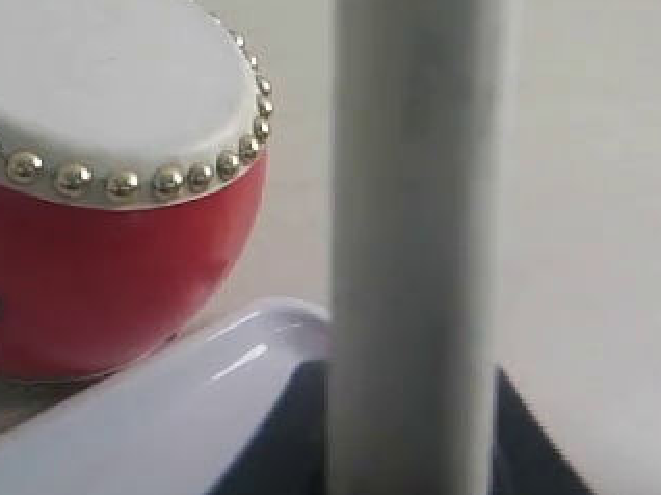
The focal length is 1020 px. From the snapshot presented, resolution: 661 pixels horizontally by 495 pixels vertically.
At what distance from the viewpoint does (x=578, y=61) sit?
0.74 meters

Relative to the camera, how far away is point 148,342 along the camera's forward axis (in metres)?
0.38

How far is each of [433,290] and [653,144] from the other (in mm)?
650

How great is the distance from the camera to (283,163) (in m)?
0.53

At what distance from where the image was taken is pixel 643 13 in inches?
33.47

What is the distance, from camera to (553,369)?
481mm

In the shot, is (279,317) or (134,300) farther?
(279,317)

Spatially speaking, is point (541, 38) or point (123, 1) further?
point (541, 38)

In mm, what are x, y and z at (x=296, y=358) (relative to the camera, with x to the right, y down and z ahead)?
(-14, 46, 436)

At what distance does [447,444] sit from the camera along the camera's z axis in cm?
7.7

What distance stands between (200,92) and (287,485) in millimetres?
276

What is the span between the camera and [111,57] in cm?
34.7

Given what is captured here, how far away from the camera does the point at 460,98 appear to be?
0.07 meters

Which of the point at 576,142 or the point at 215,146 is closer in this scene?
the point at 215,146

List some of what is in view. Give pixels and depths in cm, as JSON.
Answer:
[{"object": "drum", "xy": [48, 171], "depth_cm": 30.8}]

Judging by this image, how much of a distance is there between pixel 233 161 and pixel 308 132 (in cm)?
21.8

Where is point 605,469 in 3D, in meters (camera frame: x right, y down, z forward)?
(0.119, 0.095, 0.446)

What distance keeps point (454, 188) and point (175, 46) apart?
311mm
